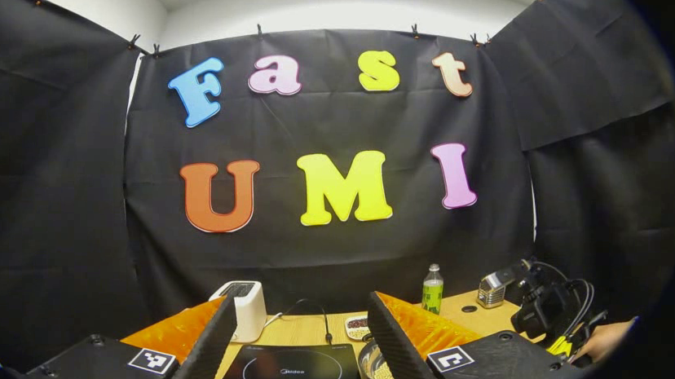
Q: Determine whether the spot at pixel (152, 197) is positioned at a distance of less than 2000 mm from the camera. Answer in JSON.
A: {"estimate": true}
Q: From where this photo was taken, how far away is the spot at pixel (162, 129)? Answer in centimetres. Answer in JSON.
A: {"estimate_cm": 95.0}
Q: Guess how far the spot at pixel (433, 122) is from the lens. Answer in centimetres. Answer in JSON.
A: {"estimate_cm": 104.5}
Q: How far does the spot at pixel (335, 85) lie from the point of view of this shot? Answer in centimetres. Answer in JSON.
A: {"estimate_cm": 105.4}
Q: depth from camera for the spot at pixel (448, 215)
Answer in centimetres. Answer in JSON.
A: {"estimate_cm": 97.6}
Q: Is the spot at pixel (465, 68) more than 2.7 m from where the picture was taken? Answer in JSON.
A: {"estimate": false}
